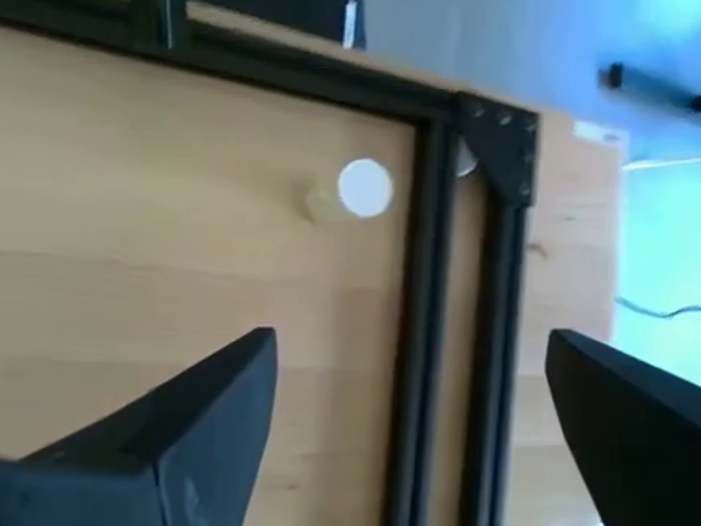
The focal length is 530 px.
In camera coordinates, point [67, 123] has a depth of 24.9 cm.
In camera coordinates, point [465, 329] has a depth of 32.8 cm.
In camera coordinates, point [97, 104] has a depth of 25.5 cm.
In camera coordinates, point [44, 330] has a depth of 24.2 cm.
